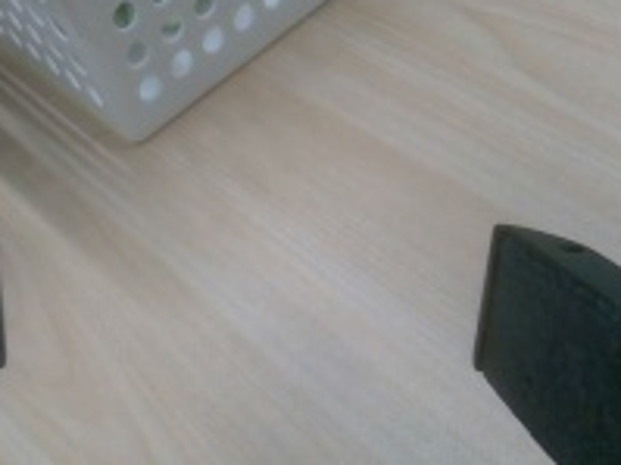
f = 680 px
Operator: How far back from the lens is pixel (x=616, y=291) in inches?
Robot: 3.4
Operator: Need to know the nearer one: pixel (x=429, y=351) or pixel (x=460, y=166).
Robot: pixel (x=429, y=351)
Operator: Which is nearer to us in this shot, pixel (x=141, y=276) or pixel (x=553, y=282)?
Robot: pixel (x=553, y=282)
